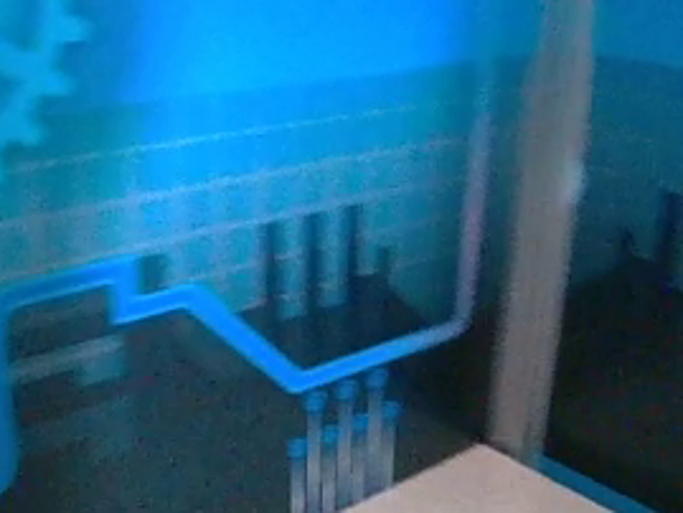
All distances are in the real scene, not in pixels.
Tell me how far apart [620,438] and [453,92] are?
0.38 m

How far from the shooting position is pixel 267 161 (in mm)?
749

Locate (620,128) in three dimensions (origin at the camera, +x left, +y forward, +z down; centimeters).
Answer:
(-24.7, 90.1, -11.4)

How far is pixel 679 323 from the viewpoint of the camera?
90.0 centimetres

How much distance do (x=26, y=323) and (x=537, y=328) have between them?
533mm

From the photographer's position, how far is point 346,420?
2.921ft

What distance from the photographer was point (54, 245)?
0.64m

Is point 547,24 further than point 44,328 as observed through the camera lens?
Yes

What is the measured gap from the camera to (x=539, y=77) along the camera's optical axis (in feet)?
3.04

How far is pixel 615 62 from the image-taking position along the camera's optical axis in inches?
35.07

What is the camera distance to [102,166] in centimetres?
65.3

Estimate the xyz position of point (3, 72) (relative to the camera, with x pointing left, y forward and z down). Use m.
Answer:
(0.205, 0.589, -0.112)

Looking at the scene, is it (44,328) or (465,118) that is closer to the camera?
(44,328)

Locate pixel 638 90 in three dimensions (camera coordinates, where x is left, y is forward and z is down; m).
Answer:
(-0.257, 0.881, -0.144)

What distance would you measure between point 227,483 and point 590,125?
458 mm

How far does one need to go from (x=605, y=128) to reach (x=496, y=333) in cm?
23.1

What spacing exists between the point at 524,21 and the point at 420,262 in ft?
0.78

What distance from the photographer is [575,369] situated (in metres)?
0.99

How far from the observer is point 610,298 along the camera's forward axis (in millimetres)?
947

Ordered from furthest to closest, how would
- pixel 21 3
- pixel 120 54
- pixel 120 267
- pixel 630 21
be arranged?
pixel 630 21 → pixel 120 267 → pixel 120 54 → pixel 21 3

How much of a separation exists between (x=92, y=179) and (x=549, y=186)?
469 mm

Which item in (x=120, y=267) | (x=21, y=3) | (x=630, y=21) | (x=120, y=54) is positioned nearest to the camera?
(x=21, y=3)

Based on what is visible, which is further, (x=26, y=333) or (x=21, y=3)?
(x=26, y=333)
